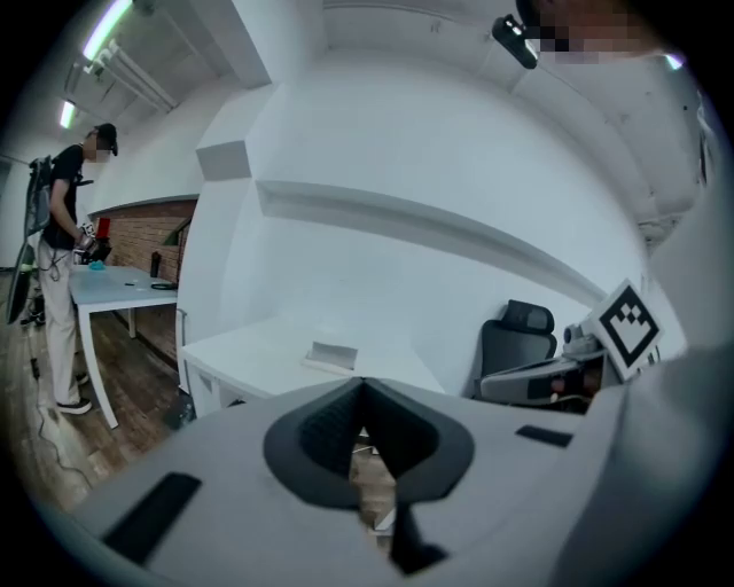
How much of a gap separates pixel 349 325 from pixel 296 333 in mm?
292

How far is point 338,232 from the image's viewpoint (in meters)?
0.94

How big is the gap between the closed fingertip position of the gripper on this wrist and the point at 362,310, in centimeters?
83.6

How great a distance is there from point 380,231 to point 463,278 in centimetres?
56.3

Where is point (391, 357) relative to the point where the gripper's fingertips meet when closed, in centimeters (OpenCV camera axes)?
(10.4, 23.7, 64.3)

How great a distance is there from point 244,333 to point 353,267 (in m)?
0.62

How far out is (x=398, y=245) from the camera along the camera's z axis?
93.9 centimetres

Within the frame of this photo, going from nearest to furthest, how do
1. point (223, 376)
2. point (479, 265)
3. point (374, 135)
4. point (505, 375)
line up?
1. point (505, 375)
2. point (223, 376)
3. point (374, 135)
4. point (479, 265)

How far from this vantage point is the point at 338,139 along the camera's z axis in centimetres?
75.6

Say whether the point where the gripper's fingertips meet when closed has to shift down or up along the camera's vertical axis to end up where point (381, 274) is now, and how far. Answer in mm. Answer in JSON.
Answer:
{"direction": "up", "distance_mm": 156}

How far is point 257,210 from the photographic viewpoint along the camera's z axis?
0.86 metres

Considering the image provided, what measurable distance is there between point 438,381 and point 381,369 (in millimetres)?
590

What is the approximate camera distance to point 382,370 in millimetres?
598

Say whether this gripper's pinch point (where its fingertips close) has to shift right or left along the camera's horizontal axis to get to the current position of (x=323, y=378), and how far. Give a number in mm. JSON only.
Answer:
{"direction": "left", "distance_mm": 131}

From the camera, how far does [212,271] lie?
746 millimetres

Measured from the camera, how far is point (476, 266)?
3.094ft

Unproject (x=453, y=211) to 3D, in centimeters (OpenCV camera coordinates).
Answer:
(43.4, -41.1, 76.8)

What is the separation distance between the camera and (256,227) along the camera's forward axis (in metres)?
0.89

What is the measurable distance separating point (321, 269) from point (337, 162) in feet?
1.92

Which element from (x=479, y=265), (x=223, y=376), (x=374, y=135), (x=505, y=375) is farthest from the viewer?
(x=479, y=265)

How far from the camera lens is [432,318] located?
948mm

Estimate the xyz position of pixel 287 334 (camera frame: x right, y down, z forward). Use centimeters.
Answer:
(-35.9, 18.5, 72.8)

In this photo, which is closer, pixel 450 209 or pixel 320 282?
pixel 450 209

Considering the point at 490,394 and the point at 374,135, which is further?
the point at 374,135

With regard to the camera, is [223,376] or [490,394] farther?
[223,376]

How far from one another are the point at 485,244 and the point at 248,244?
1.43 metres

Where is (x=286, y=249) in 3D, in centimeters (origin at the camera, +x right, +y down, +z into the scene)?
(-47.0, -25.6, 93.8)
